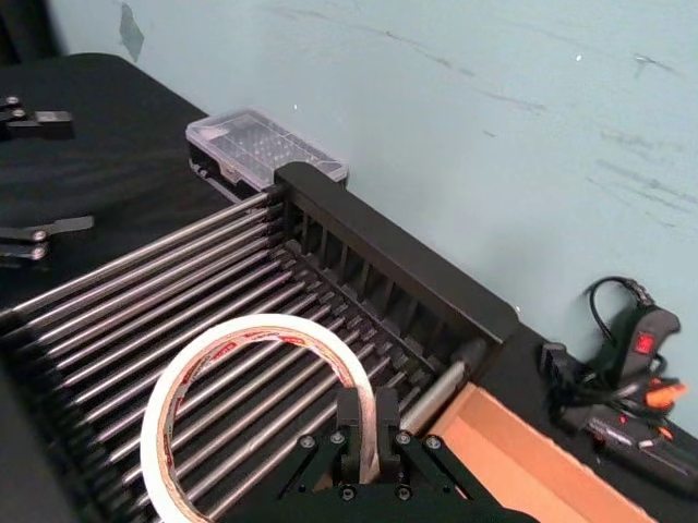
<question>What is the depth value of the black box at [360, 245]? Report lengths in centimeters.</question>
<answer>30.6</answer>
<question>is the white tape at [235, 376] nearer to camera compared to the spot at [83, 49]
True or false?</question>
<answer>true</answer>
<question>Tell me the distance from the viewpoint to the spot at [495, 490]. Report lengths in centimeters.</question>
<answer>27.5</answer>
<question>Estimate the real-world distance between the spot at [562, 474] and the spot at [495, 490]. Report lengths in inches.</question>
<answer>1.7</answer>
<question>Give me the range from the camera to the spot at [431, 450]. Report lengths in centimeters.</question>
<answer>14.9</answer>
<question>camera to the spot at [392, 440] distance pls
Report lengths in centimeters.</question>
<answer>15.6</answer>
